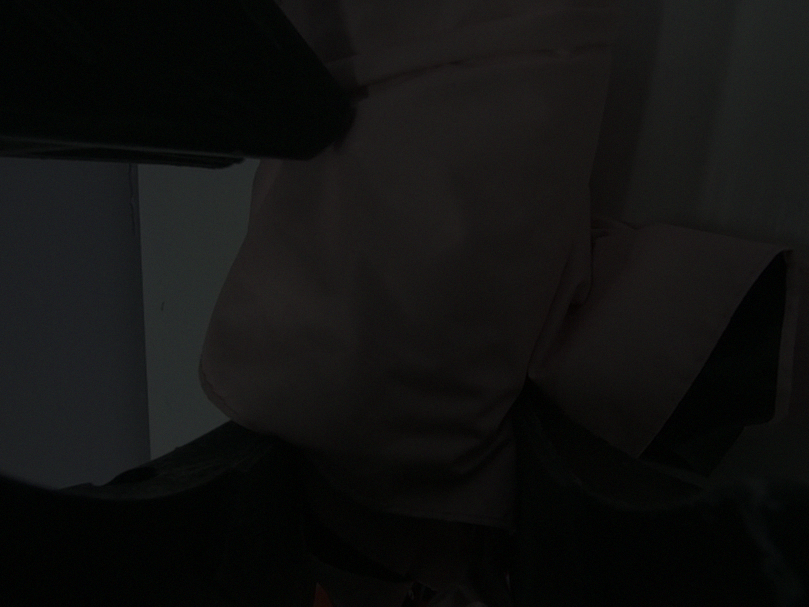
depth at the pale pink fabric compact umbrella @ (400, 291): 9 centimetres
